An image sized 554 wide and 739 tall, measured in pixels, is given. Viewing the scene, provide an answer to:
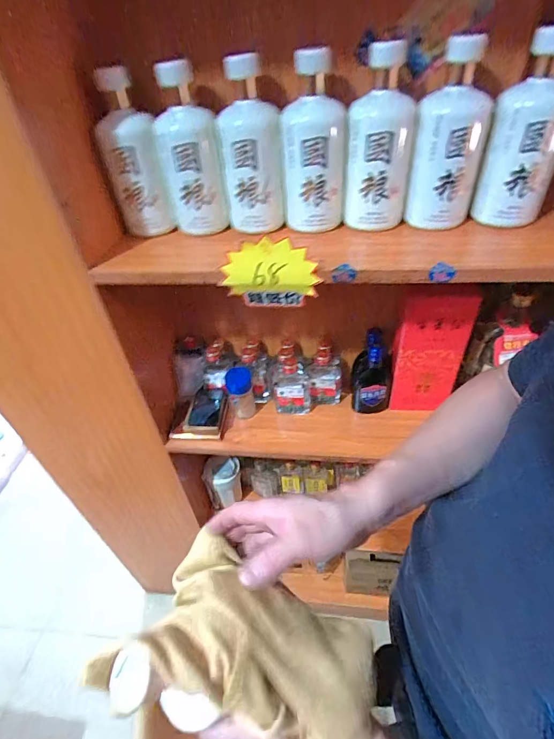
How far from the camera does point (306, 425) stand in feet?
2.490

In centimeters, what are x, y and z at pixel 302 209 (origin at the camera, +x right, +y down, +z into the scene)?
(3.4, -21.3, 52.0)

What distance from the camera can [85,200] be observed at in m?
0.517

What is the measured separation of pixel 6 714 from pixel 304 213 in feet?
5.207

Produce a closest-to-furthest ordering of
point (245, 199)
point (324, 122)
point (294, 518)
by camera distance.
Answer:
point (294, 518)
point (324, 122)
point (245, 199)

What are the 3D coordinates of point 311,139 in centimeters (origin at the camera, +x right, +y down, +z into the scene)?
(4.1, -27.4, 46.5)

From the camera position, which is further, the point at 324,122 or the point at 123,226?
the point at 123,226

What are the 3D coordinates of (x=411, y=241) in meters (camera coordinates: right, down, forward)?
(0.177, -0.168, 0.510)

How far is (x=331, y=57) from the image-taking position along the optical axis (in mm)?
466

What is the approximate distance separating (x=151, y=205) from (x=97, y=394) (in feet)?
1.210

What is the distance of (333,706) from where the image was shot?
28.6 centimetres

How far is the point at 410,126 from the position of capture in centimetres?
47.2

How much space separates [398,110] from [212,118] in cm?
22.6

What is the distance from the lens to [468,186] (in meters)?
0.489

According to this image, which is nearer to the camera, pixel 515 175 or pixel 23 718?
pixel 515 175

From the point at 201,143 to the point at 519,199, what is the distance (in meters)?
0.404

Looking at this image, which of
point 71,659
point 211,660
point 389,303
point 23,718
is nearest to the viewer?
point 211,660

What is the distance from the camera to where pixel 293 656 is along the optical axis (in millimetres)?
295

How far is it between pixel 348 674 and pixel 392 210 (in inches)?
19.95

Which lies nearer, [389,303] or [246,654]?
[246,654]

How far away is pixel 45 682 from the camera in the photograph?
1218 mm

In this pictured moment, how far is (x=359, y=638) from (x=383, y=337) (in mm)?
495

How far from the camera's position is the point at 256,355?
2.451 feet
